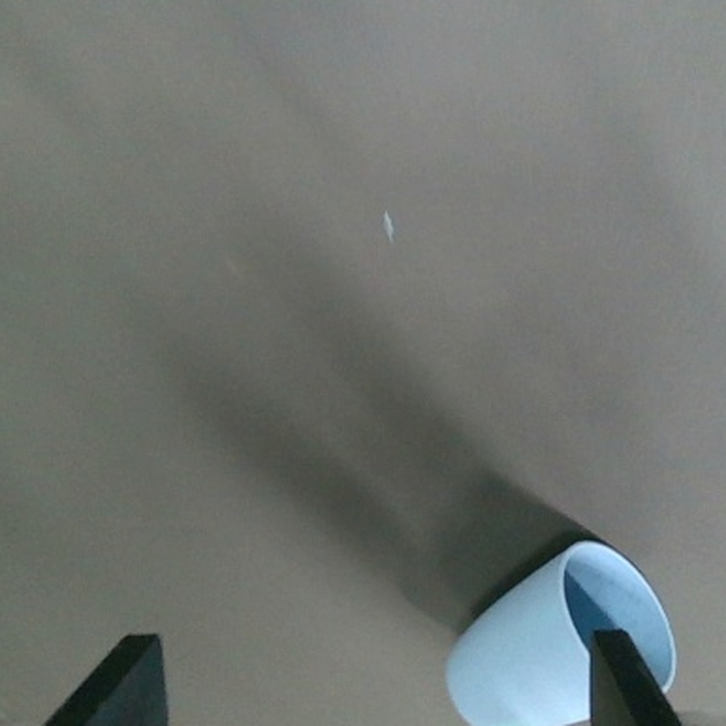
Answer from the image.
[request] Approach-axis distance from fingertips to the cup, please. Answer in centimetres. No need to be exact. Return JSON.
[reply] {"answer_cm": 16}
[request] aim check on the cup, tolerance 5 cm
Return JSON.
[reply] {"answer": false}
